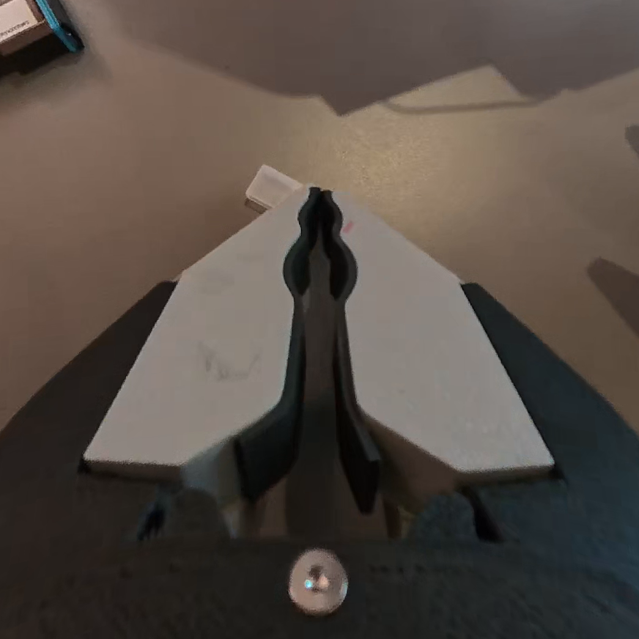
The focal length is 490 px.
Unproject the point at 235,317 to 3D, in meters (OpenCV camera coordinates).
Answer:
(-0.015, -0.001, 0.089)

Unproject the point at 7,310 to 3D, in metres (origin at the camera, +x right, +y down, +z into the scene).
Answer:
(-0.092, -0.004, 0.147)

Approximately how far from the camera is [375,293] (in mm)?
94

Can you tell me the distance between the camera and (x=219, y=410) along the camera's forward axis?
7.5 centimetres

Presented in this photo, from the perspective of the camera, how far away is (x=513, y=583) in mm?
55

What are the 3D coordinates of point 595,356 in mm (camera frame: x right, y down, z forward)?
(81, 9, 148)

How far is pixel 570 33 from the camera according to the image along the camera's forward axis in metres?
0.156

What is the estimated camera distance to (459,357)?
3.23 inches

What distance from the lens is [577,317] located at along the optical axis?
0.149m

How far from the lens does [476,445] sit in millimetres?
71

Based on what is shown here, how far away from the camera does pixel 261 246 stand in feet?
0.345

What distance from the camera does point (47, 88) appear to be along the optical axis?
153mm
